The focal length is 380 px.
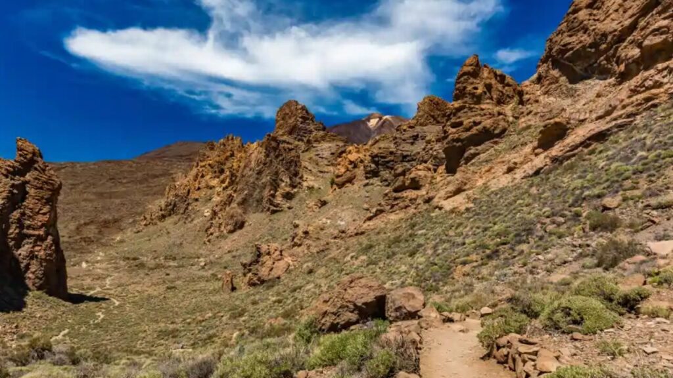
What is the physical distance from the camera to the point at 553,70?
32.1 m

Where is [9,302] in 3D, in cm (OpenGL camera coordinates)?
(-2093, -730, -2430)

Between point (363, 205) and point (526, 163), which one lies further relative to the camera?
point (363, 205)

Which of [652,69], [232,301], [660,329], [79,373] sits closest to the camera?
[660,329]

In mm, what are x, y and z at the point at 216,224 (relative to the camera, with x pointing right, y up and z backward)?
(-19276, -5651, -61000)

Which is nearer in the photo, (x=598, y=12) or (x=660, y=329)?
(x=660, y=329)

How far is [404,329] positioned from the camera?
904cm

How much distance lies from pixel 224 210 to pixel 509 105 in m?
45.5

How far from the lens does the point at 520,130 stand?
1180 inches

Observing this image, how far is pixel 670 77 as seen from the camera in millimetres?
20172

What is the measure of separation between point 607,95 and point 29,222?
42.9 meters

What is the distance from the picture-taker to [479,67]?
126 feet

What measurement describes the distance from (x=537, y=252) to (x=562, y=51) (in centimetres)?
2443

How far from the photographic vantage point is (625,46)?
24.7 metres

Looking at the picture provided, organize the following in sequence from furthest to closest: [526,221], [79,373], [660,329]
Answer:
1. [526,221]
2. [79,373]
3. [660,329]

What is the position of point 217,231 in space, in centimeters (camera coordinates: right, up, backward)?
(-1879, -668, -5978)

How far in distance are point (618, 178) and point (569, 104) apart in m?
14.0

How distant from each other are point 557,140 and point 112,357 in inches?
1047

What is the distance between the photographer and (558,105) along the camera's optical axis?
29.3 meters

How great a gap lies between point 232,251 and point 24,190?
25.8 metres

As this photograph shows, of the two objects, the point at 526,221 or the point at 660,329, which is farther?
the point at 526,221

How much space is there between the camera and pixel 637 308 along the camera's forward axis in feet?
23.6

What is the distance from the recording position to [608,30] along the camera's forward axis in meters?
27.4
